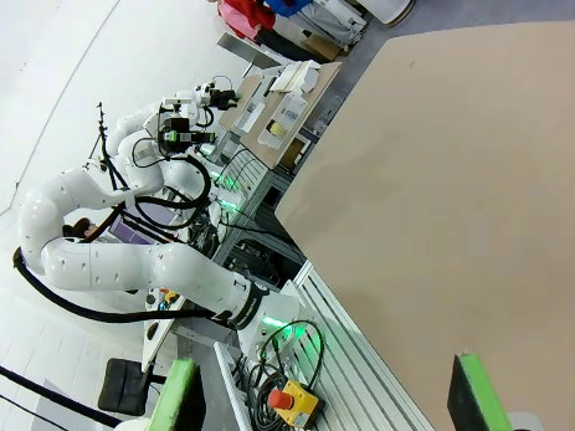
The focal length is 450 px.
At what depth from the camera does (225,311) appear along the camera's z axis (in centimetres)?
106.5

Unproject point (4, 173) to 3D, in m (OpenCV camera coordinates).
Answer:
(-3.405, -0.552, 4.663)

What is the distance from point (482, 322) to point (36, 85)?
17.444 feet

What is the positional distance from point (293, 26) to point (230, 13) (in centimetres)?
77.9

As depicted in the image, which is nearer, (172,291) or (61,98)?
(172,291)

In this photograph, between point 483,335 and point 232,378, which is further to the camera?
point 232,378

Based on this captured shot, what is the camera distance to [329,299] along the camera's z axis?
40.93 inches

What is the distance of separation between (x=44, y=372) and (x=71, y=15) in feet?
12.263

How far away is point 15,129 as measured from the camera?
455.4 centimetres

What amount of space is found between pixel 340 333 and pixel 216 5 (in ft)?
16.079

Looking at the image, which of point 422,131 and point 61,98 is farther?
point 61,98

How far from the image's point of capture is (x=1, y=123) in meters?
4.457

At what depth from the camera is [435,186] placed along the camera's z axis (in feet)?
2.236

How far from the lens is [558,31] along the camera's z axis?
58.9 centimetres

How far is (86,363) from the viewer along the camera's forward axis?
3407 millimetres

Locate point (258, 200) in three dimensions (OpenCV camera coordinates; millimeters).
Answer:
(-138, -73, 2170)

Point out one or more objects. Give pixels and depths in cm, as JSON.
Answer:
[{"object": "red stop button", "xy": [285, 400], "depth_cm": 84.3}]

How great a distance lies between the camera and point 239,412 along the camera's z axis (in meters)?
1.016
